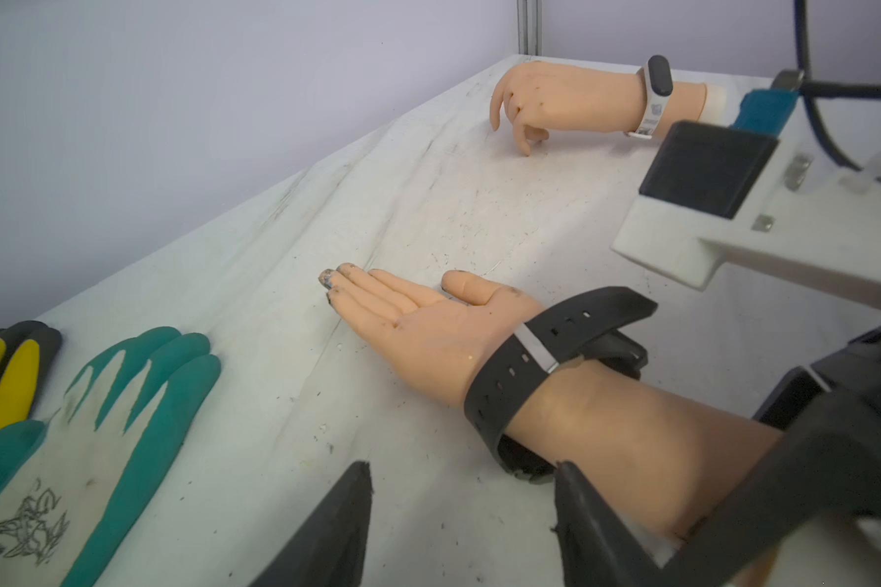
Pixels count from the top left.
Q: How far should the hand move laterally to line up with the watch located at (532, 358)?
A: Right 0.025 m
Q: Give the along-axis distance from the fingertip plane to the watch located at (532, 358).
A: 0.039 m
Q: In the tool frame, what's the up-or-down component of the offset to the watch located at (532, 358) from the tool axis?
A: Up 0.010 m
